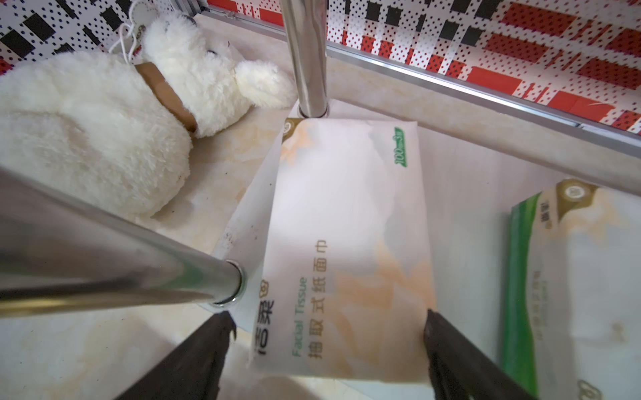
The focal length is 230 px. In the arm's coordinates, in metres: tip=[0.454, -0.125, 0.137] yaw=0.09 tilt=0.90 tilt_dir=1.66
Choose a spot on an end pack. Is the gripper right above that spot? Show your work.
End pack: at (346, 225)
Spot straight below the gripper: (323, 323)
Error right in the image ≈ 0.012 m
Error up in the image ≈ 0.042 m
Image right, in the arm's axes = (cos(yaw), sin(yaw)) = (cos(0.09), sin(0.09)) = (0.996, 0.090)
Image up, in the arm's axes = (-sin(yaw), cos(yaw)) = (-0.090, 0.996)
Move = error right × image right + error up × image up = 0.012 × (0.996, 0.090) + 0.042 × (-0.090, 0.996) = (0.008, 0.043) m
New position = tip + move = (0.454, -0.125) + (0.008, 0.043) = (0.462, -0.082) m
Distance to move = √(0.008² + 0.043²) = 0.044 m
Lined up (within 0.02 m)? 0.044 ≥ 0.02, so no
